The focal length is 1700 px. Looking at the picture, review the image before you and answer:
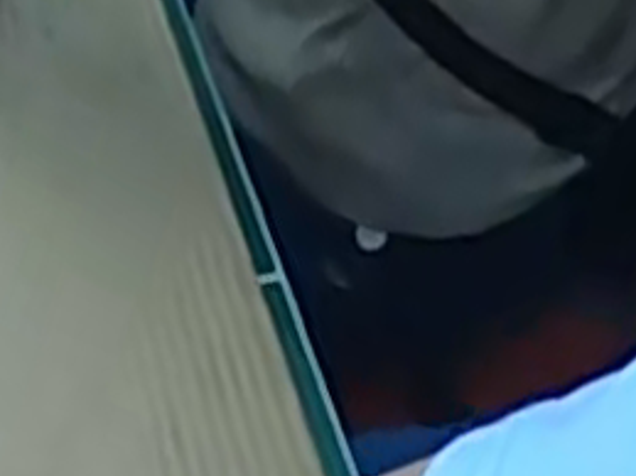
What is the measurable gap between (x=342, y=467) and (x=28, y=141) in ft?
0.791

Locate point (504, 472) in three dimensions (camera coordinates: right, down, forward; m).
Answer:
(0.035, 0.044, 0.316)

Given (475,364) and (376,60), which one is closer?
(376,60)

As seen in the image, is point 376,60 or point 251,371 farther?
point 376,60

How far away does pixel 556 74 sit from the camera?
0.878m

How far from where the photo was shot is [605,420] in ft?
1.028

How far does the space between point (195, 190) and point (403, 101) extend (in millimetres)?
237

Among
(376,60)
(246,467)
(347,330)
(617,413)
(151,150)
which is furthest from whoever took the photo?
(347,330)

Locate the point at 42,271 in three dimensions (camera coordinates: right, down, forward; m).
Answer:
(-0.105, 0.013, 0.656)

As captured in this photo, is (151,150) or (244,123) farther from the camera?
(244,123)

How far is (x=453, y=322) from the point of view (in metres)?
0.996

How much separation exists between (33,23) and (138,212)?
15.6 centimetres

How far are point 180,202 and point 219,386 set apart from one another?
111mm

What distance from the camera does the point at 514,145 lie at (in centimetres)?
91.1

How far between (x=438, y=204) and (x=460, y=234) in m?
0.033

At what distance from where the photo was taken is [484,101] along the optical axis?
0.889 m

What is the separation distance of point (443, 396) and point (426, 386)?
1.6 cm

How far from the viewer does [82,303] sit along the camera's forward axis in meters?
0.629

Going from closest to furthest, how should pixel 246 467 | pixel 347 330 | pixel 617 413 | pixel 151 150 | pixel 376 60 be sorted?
pixel 617 413 < pixel 246 467 < pixel 151 150 < pixel 376 60 < pixel 347 330

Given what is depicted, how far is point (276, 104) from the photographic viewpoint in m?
0.896

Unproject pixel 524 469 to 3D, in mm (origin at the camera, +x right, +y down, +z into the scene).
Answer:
(38, 43, 314)

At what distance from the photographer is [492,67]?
871 mm

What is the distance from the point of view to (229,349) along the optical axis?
0.597m
